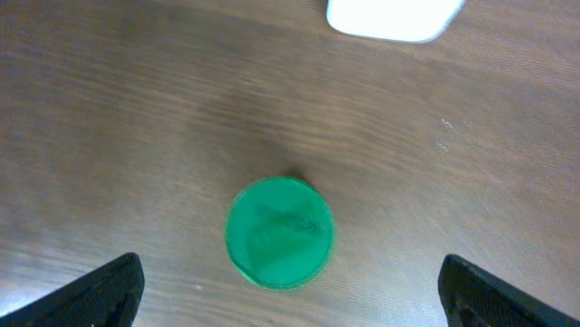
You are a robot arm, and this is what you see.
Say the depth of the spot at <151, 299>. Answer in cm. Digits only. 25.9
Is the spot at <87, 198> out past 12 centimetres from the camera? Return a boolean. True
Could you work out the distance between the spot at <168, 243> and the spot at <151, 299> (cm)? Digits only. 5.1
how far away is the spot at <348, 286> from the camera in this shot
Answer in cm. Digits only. 25.3
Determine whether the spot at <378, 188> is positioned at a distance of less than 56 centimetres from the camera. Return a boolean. True
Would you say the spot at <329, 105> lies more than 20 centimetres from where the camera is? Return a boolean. True
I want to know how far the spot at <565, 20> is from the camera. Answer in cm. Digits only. 26.0
